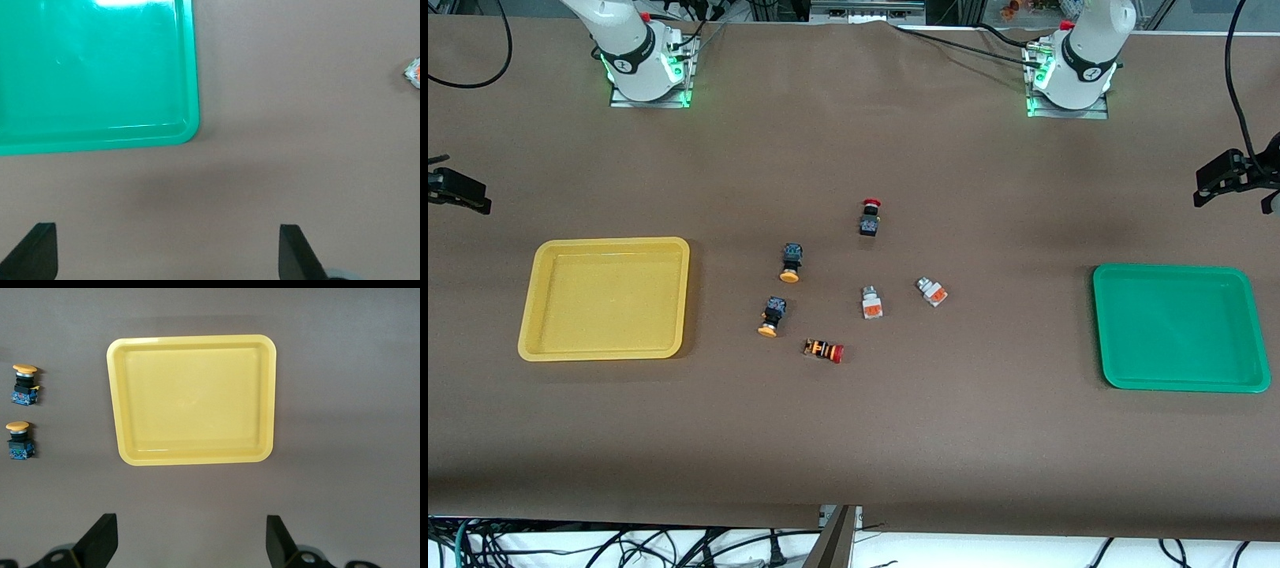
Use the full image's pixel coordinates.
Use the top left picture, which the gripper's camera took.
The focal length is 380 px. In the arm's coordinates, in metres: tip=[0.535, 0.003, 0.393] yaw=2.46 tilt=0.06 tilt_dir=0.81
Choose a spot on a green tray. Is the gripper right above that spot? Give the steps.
Green tray: pixel (72, 52)
Going straight down, the gripper lands at: (187, 95)
Error right in the image ≈ -0.166 m
Error up in the image ≈ 0.064 m
Image right, in the arm's axes = (cos(yaw), sin(yaw)) = (cos(2.46), sin(2.46)) = (-0.777, 0.630)
Image up, in the arm's axes = (-sin(yaw), cos(yaw)) = (-0.630, -0.777)
Move = error right · image right + error up · image up = -0.166 · (-0.777, 0.630) + 0.064 · (-0.630, -0.777) = (0.089, -0.154) m
Target = tip + move = (0.535, 0.003) + (0.089, -0.154) = (0.624, -0.151) m
Distance to move = √(0.089² + (-0.154)²) = 0.178 m
Lined up (within 0.02 m)? 0.178 ≥ 0.02, so no
